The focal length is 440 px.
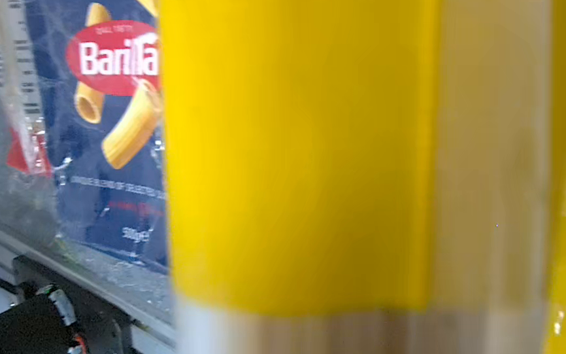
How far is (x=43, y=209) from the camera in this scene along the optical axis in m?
0.486

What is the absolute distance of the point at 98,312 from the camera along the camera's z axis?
0.444 meters

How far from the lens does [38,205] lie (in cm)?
48.9

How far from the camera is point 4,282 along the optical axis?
57.9 centimetres

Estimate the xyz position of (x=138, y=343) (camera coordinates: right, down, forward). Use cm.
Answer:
(-11.9, 12.9, 42.7)

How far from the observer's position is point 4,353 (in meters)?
0.440

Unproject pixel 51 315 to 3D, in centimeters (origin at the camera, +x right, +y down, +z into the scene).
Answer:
(-20.9, 11.4, 47.1)

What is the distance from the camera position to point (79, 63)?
253 millimetres

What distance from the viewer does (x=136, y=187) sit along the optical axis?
0.250 meters

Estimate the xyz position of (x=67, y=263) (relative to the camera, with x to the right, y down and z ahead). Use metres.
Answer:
(-0.204, 0.073, 0.485)

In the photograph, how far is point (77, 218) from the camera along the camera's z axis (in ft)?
0.941

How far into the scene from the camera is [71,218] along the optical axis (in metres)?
0.290
